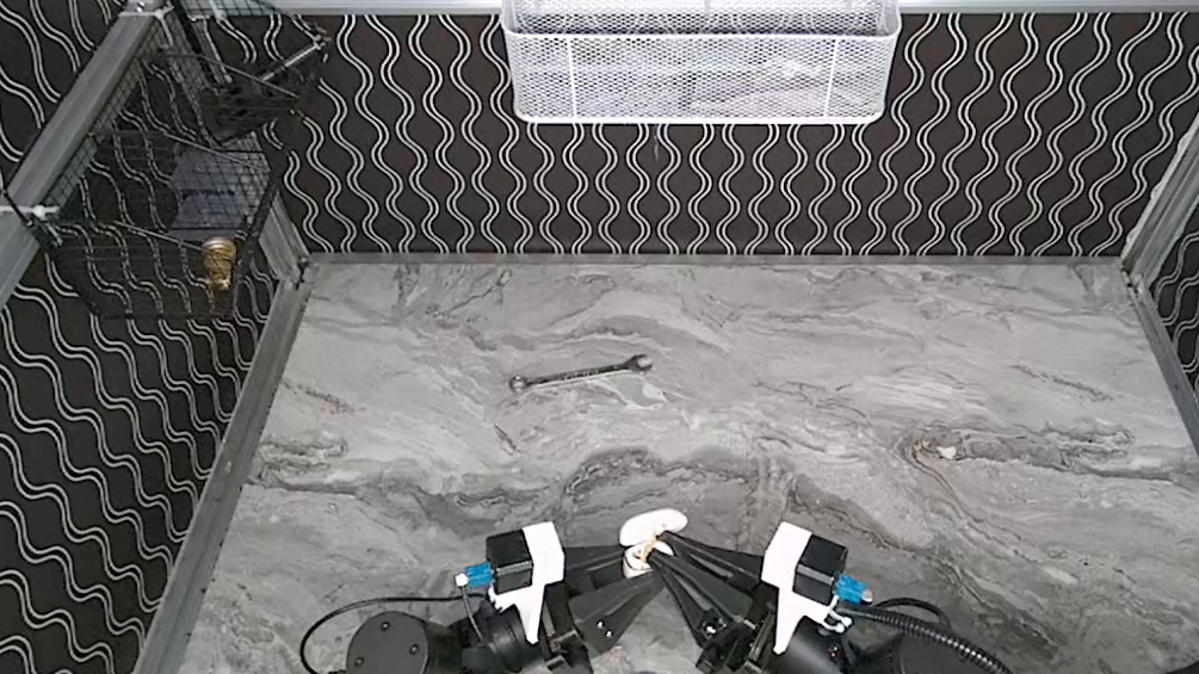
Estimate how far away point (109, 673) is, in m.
0.882
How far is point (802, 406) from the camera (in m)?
1.081
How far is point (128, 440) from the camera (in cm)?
91.4
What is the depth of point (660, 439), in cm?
104.9
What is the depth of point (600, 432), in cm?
105.4
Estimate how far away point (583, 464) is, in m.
1.027
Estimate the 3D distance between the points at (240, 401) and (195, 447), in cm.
11.7
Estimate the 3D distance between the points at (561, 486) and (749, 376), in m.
0.275
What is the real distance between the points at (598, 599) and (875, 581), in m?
0.408
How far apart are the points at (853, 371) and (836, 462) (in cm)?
13.4
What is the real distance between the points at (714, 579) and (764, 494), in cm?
40.0
